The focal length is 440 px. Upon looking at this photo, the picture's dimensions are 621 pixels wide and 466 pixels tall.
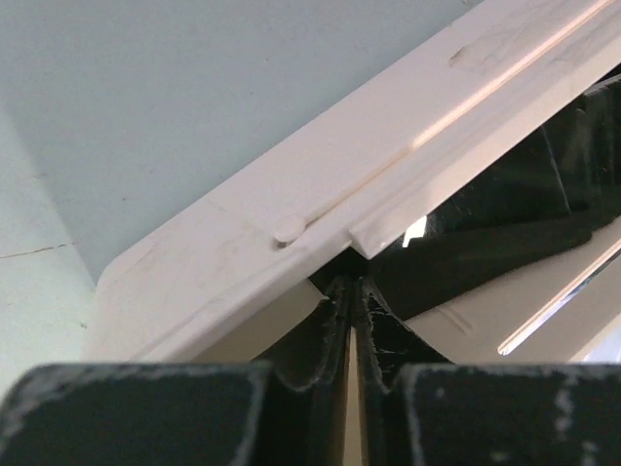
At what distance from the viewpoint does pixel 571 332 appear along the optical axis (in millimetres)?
135

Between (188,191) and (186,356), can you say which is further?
(188,191)

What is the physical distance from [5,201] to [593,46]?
137 mm

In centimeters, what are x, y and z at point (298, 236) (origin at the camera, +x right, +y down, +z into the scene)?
(-0.2, 0.1, 8.8)

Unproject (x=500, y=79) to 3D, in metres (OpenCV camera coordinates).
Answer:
(0.042, -0.034, 0.093)

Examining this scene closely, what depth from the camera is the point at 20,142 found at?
107mm

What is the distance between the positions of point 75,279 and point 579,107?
0.16 metres

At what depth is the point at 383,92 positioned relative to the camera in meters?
0.12

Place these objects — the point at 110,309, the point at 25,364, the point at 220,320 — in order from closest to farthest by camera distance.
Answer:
1. the point at 220,320
2. the point at 110,309
3. the point at 25,364

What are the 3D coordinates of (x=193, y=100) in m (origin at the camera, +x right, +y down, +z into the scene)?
(-0.030, -0.034, 0.117)

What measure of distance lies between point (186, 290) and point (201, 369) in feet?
0.20

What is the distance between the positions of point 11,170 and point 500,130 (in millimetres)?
109

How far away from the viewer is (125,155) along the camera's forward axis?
11.6cm

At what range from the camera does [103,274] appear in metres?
0.12

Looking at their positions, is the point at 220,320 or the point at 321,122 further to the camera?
the point at 321,122

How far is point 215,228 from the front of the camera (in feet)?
0.36

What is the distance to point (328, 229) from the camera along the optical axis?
3.40 inches

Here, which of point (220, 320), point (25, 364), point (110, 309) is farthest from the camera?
point (25, 364)

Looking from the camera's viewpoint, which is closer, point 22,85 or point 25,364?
point 22,85

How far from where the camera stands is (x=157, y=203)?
0.12 metres

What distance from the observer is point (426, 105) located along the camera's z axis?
101mm

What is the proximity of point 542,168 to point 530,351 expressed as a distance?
60mm

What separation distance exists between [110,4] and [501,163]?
4.48 inches
